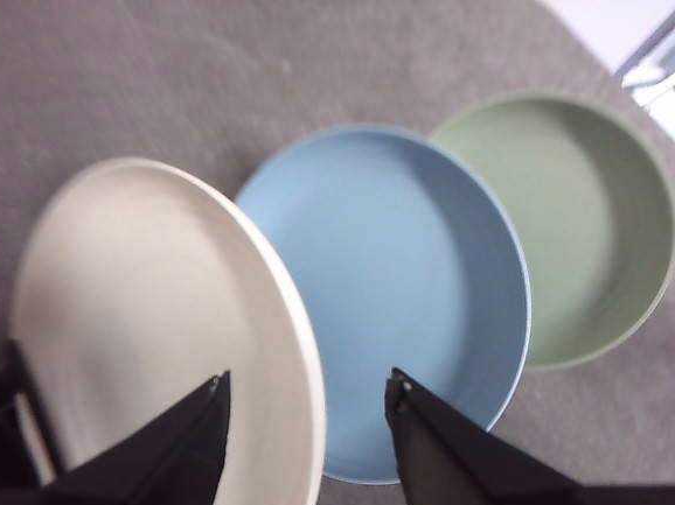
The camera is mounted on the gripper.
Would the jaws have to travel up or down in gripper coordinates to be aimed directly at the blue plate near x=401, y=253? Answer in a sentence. It's down.
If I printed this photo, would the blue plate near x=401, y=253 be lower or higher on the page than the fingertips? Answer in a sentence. The blue plate near x=401, y=253 is higher in the photo.
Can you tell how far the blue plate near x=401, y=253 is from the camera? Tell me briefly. Around 30.6 cm.
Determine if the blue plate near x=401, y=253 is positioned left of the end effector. Nope
